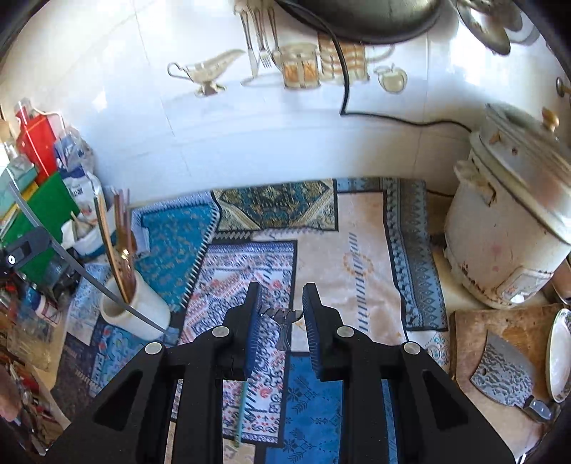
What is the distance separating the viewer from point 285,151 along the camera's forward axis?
36.2cm

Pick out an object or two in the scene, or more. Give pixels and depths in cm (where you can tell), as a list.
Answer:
- white holder cup (139,307): 24.8 cm
- patterned cloth (360,257): 35.0 cm
- rice cooker (506,228)
- fork (283,327)

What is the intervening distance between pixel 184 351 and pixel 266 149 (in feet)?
1.16

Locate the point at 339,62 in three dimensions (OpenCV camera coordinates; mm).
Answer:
(86, -247, 232)

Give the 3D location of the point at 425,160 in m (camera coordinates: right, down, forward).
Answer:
(0.267, -0.138, 0.321)

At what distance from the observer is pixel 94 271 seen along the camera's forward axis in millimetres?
390

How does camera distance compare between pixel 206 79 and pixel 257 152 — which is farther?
pixel 257 152

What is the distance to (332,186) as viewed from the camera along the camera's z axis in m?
0.39

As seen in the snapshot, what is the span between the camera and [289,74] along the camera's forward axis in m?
0.26

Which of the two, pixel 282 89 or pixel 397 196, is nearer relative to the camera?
pixel 282 89

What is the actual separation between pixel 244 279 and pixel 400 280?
0.26 metres

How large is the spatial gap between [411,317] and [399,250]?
12.8cm

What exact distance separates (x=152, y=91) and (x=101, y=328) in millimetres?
468

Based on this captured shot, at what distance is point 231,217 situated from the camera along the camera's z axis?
0.46 metres

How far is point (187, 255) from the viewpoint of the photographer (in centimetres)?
40.9

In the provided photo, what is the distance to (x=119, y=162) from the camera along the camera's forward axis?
0.40 metres

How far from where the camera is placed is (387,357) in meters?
0.06

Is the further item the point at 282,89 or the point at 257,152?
the point at 257,152
